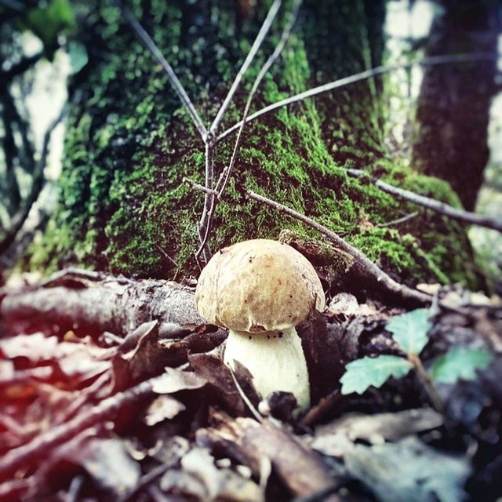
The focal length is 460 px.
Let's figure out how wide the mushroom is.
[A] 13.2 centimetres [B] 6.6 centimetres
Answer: B
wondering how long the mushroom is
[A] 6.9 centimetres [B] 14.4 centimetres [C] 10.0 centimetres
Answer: C
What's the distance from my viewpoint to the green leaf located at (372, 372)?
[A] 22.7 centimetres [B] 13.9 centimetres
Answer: A
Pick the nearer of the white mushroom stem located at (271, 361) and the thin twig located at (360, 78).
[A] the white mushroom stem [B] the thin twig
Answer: A
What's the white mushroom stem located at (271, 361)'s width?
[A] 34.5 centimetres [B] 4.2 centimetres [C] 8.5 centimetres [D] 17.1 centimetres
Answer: B
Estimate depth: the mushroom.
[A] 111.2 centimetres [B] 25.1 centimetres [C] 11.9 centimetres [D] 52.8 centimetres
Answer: B
